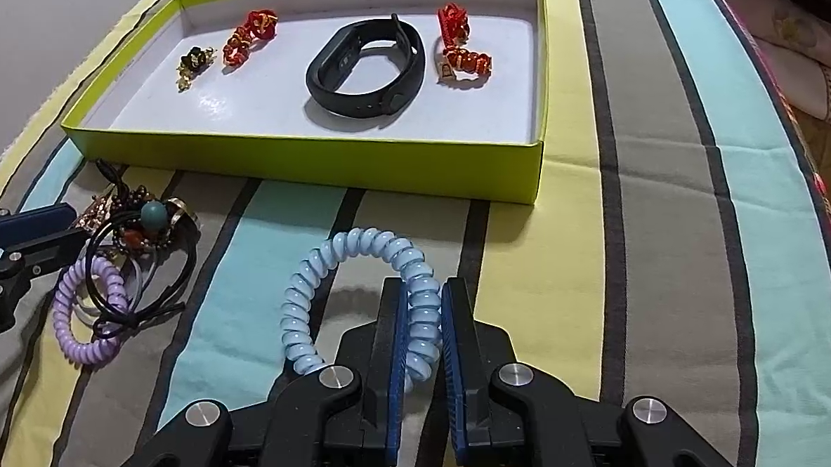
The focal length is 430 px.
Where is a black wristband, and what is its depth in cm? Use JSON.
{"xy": [326, 72], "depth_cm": 20.6}
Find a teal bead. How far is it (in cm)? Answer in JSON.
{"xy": [155, 218], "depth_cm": 15.9}
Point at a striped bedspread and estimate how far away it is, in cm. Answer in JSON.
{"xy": [674, 262], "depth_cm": 13.5}
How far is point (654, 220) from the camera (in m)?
0.147
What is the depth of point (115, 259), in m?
0.165
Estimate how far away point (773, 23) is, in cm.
35.0
